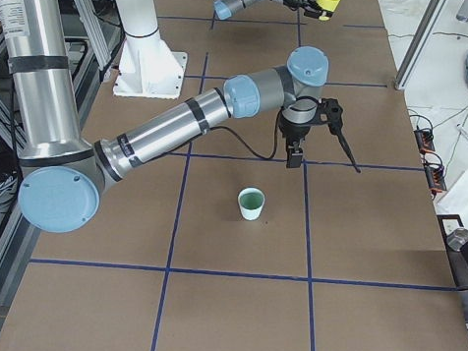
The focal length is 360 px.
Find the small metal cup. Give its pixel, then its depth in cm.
(457, 238), 109.0 cm
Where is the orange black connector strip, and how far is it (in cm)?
(425, 139), 138.2 cm
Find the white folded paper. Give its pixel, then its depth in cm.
(465, 196), 126.4 cm
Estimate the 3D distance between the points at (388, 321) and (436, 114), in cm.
94.2
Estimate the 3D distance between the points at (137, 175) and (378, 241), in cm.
78.3
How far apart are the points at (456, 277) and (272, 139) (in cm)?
69.7
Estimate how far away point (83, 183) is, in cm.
58.2
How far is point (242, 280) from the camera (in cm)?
100.5
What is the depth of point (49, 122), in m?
0.580
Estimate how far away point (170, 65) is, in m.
1.437
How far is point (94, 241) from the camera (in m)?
1.069
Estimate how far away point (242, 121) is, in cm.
134.3
